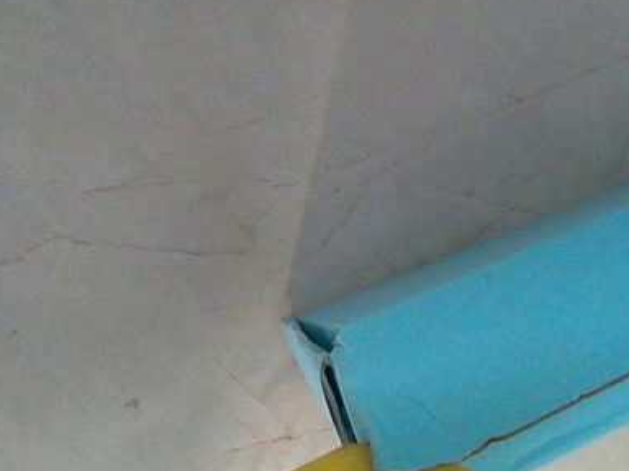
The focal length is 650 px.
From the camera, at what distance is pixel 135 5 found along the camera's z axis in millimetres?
212

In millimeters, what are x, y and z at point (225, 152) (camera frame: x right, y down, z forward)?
(-29, -28, 219)

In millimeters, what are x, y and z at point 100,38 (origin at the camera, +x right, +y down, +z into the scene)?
(-67, -63, 211)

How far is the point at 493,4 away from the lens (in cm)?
22.9

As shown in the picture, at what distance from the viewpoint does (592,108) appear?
23.7 cm

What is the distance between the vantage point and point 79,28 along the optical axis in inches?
8.26

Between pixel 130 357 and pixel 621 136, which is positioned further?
pixel 621 136

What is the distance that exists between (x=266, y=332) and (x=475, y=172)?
0.095 meters

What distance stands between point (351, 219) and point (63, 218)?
0.308ft

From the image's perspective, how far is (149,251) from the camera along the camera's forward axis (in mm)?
217

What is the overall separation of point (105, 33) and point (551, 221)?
0.163 m

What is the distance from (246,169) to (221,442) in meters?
0.094

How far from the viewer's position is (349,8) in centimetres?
22.1

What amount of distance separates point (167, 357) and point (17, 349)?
0.153 feet

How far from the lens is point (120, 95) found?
213 mm

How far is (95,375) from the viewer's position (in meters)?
0.217

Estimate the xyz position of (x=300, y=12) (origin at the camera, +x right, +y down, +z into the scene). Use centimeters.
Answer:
(-0.4, -7.6, 21.9)

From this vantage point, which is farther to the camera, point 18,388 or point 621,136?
point 621,136

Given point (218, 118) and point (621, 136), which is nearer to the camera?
point (218, 118)

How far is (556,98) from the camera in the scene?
234 mm

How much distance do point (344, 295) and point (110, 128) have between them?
0.095 m
